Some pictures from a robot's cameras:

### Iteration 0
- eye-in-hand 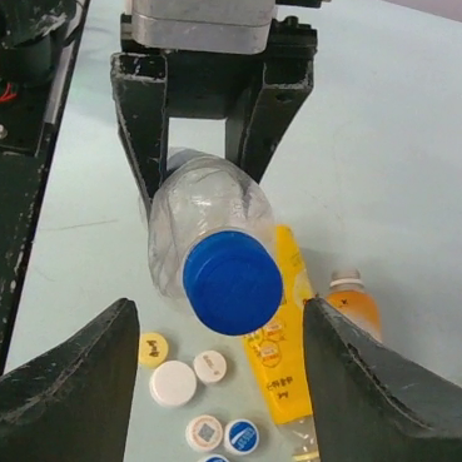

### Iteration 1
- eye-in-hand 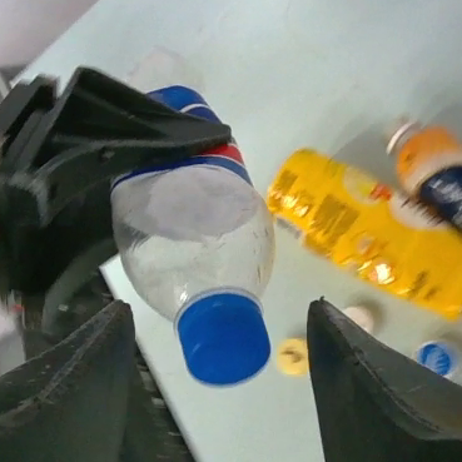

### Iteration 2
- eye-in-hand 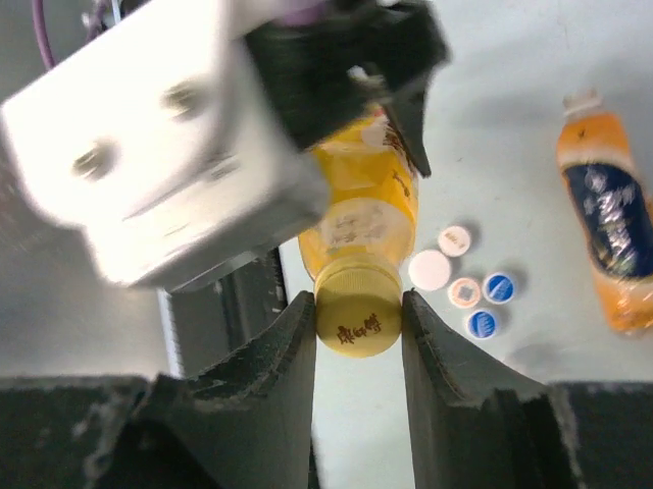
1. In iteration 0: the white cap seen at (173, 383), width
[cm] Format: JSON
{"answer_cm": 4.1}
